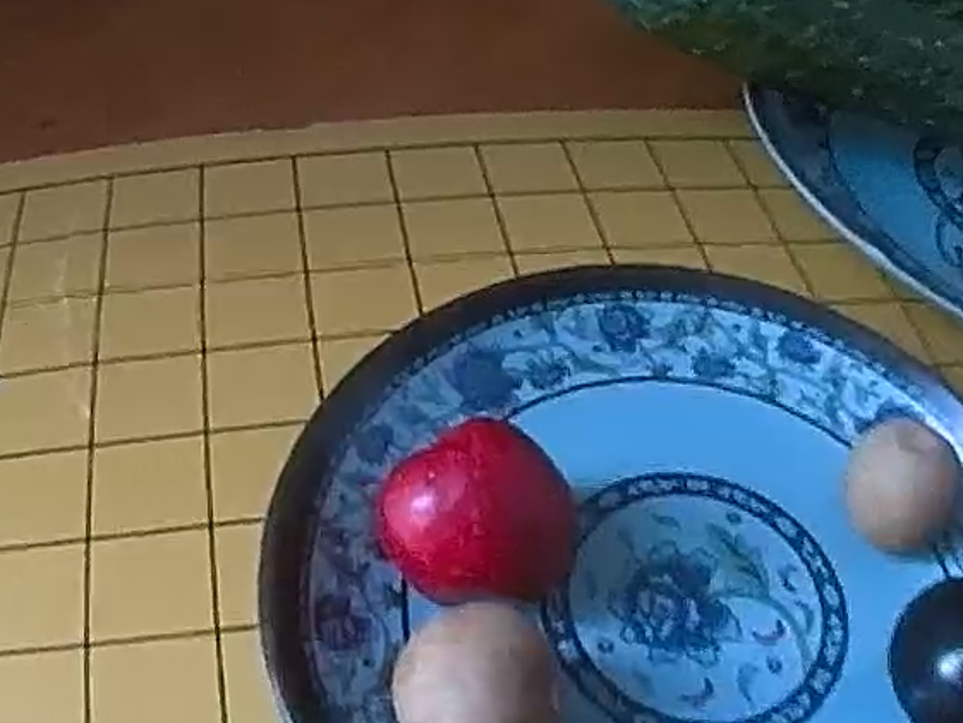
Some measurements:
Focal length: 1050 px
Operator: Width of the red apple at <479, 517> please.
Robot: about 2.9 centimetres
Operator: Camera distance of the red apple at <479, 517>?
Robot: about 16.0 centimetres
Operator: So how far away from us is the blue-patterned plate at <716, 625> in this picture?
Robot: about 18.1 centimetres
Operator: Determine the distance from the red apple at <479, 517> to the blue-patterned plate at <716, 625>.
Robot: about 5.0 centimetres
